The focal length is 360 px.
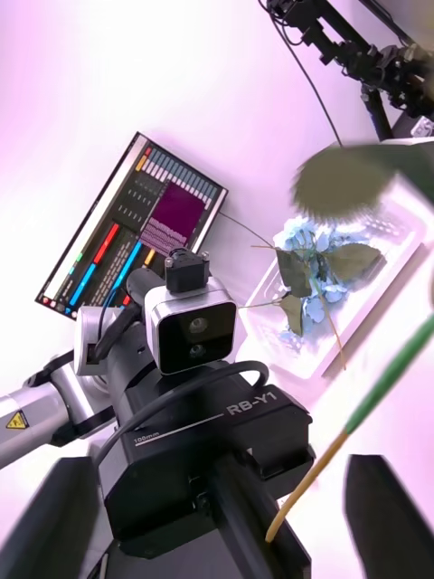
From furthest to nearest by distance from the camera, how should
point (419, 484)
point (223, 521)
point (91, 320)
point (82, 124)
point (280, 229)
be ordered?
point (280, 229) → point (82, 124) → point (419, 484) → point (91, 320) → point (223, 521)

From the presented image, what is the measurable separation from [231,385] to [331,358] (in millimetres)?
487

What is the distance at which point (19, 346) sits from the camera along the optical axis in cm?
221.2

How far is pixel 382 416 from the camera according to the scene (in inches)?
20.88

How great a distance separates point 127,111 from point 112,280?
102.2cm

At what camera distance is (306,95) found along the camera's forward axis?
7.308 feet

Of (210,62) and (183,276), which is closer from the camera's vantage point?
(183,276)

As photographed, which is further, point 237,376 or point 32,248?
point 32,248

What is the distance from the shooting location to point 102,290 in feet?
6.303

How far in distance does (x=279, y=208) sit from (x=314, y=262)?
1701 millimetres

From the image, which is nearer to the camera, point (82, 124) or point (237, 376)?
point (237, 376)

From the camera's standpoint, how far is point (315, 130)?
7.468 ft

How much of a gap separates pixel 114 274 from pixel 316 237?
1412mm

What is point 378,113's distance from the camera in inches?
40.32

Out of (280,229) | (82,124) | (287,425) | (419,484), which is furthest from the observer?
(280,229)

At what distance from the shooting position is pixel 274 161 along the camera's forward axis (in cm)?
227.5

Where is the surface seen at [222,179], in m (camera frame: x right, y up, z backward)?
(0.066, 0.704, -2.249)

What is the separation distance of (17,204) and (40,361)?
97.3cm

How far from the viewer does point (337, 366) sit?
66.7cm

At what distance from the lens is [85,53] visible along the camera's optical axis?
200.0 cm

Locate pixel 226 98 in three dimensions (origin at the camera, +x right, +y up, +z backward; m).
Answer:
(0.087, 1.188, -2.178)

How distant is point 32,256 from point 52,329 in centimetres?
47.0

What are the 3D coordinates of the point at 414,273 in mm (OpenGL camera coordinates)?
(345, 29, -602)
